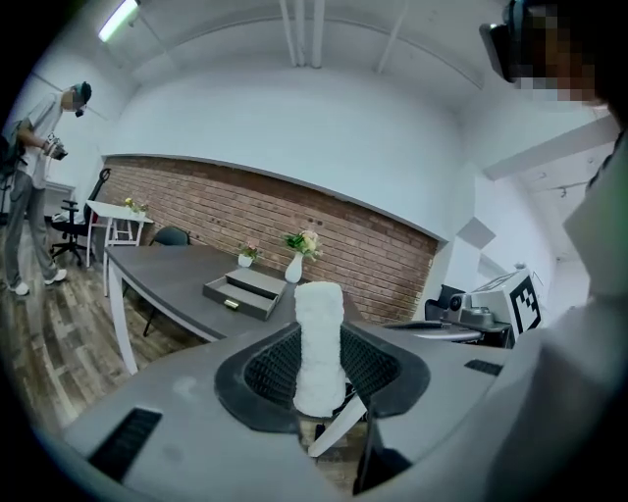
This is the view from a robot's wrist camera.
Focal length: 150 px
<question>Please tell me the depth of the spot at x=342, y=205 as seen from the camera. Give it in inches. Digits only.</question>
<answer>43.2</answer>
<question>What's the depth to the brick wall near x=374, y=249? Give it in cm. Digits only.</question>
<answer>111.3</answer>
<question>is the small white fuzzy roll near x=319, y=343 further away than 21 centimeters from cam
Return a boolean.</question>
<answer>false</answer>
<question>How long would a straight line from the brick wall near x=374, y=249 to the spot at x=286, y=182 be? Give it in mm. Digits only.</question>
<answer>864</answer>
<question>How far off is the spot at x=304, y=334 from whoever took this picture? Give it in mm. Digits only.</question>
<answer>98</answer>
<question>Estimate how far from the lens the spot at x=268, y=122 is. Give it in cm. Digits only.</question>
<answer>92.7</answer>
